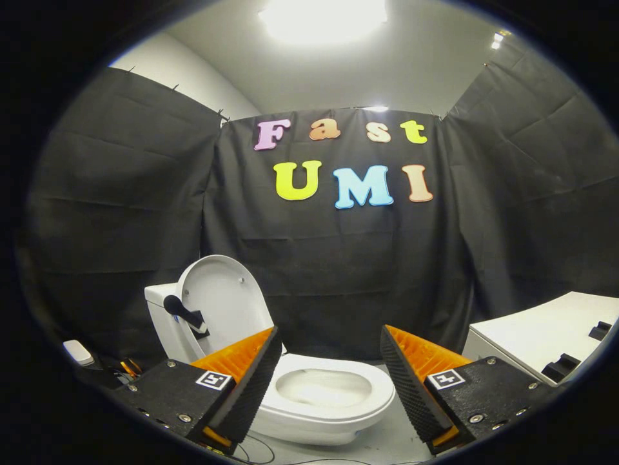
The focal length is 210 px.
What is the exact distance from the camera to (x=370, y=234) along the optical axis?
1.19 metres

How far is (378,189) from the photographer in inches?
47.94

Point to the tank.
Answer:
(166,323)

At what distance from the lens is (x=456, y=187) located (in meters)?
0.99

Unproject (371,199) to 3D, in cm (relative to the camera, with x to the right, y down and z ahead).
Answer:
(37.7, -23.6, 121.9)

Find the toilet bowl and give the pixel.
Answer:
(324,394)

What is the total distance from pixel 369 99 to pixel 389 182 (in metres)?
1.71

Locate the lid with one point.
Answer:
(225, 303)

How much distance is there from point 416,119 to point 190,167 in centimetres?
177.8

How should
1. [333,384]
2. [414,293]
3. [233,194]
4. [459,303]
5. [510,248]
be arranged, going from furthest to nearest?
[233,194] > [414,293] > [459,303] > [510,248] > [333,384]

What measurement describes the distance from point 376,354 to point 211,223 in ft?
4.91

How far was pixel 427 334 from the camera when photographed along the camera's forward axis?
1.02 m

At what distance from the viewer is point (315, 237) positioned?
1.26 m

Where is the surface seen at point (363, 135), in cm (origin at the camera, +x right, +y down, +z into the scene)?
(36.8, -81.5, 131.9)

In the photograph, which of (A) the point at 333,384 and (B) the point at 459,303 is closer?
(A) the point at 333,384

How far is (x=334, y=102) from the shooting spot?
2147 millimetres

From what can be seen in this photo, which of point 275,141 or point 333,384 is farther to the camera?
point 275,141

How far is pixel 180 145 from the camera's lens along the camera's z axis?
1.13m

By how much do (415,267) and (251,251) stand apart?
1021 mm

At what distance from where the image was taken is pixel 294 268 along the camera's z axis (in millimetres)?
1255
